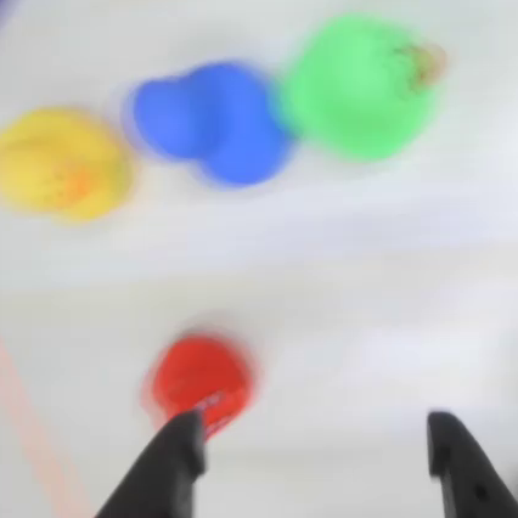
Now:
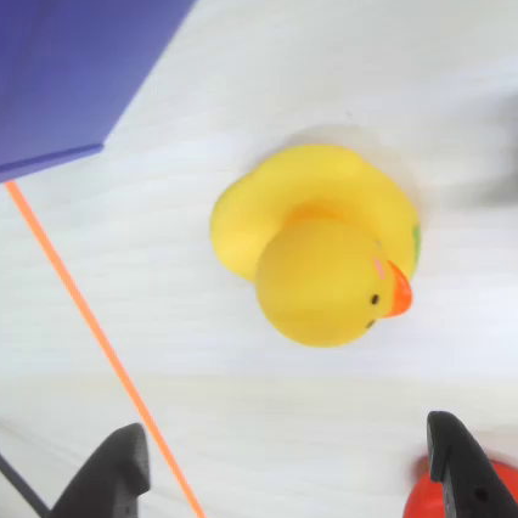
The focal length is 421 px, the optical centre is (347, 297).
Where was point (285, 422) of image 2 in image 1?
[110, 379]
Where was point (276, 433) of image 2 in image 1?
[104, 388]
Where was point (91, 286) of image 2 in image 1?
out of view
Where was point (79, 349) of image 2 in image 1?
out of view
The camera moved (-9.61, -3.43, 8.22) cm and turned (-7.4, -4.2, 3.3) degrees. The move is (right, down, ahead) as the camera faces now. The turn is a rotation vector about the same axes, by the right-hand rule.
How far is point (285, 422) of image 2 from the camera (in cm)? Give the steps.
In image 1: (110, 379)
Lens distortion: small
Without the rotation = (110, 379) rotated by (7.4, 4.2, -3.3) degrees = (156, 334)
Disparity in x = 156 − 285 = -129 px
Pixels from centre = 156 − 347 = -191 px
Depth = (focal length × move right − pixels from centre × move ahead) / disparity = (421 × (-9.61) − (-191) × 8.22) / (-129) = (-4045.81 − (-1570.02)) / (-129) = -2475.79 / (-129) = 19.2 cm
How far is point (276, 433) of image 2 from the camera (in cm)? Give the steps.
In image 1: (104, 388)
Lens distortion: small
Without the rotation = (104, 388) rotated by (7.4, 4.2, -3.3) degrees = (152, 342)
Disparity in x = 152 − 276 = -124 px
Pixels from centre = 152 − 347 = -195 px
Depth = (focal length × move right − pixels from centre × move ahead) / disparity = (421 × (-9.61) − (-195) × 8.22) / (-124) = (-4045.81 − (-1602.9)) / (-124) = -2442.91 / (-124) = 19.7 cm
